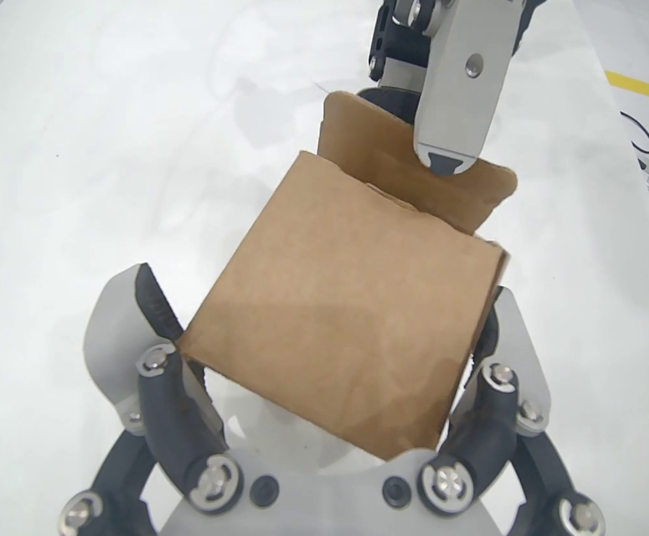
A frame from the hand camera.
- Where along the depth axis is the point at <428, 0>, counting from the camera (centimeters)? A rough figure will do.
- 9 centimeters
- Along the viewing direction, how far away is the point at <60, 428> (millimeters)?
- 139 millimeters
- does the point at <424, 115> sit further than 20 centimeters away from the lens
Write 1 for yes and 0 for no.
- 0
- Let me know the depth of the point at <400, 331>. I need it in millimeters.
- 95 millimeters
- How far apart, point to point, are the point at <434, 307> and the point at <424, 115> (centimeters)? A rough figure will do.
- 6 centimeters
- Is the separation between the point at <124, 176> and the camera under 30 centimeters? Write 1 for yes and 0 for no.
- 1
